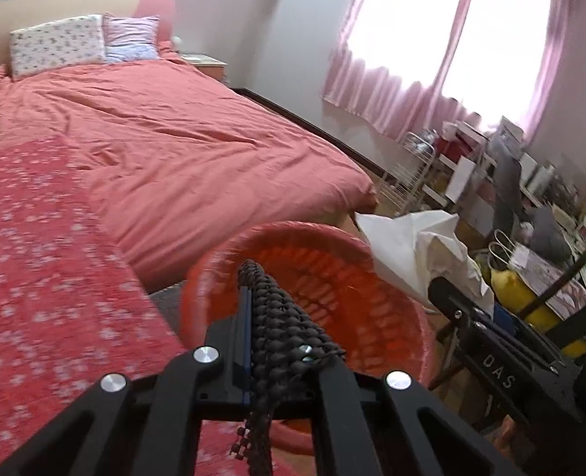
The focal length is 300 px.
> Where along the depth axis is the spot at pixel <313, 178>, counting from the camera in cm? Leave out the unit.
100.0
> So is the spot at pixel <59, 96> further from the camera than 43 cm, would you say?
Yes.
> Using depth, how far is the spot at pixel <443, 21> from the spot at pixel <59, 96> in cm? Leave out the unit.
247.9
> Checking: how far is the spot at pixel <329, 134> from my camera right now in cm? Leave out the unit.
261.4
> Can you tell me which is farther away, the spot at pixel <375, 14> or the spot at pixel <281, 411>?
spot at pixel <375, 14>
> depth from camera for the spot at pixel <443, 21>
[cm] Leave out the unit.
153.4
